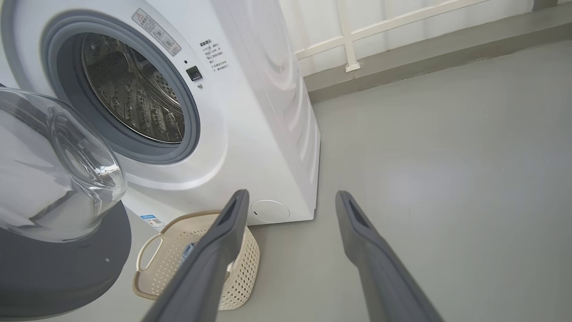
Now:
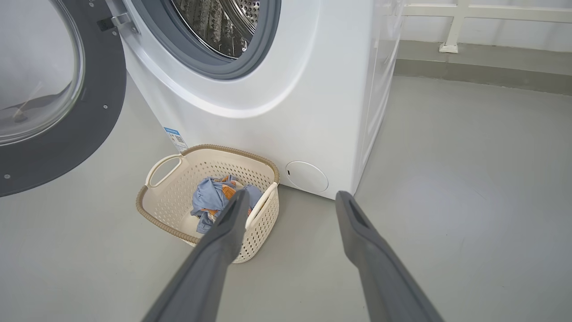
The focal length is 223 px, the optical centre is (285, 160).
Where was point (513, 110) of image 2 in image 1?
[416, 96]
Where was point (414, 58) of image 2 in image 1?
[330, 84]
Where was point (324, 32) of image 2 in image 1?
[229, 110]
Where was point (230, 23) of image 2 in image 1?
[171, 113]
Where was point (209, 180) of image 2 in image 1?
[190, 245]
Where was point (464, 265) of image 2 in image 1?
[412, 231]
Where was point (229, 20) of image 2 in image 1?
[168, 112]
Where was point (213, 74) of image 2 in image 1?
[167, 161]
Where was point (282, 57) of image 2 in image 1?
[211, 132]
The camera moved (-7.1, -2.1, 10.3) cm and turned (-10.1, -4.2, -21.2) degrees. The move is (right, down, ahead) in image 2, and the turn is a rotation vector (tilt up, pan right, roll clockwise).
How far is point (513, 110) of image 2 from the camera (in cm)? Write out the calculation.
Same point in image 1: (416, 96)
Lens distortion: too large to triangulate
Depth by eye ≈ 68.3 cm
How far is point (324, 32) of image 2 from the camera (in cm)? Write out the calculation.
Same point in image 1: (229, 110)
Lens distortion: small
With the camera's turn undone = (229, 110) rotated by (10.1, 4.2, 21.2) degrees = (273, 53)
Shift in x = 273 - 324 = -51 px
Pixels from centre = 273 - 285 = -12 px
Depth = (focal length * move right - pixels from centre * move ahead) / shift = (223 * (-7.1) - (-12) * 10.3) / (-51) = (-1583.3 - (-123.6)) / (-51) = -1459.7 / (-51) = 28.6 cm
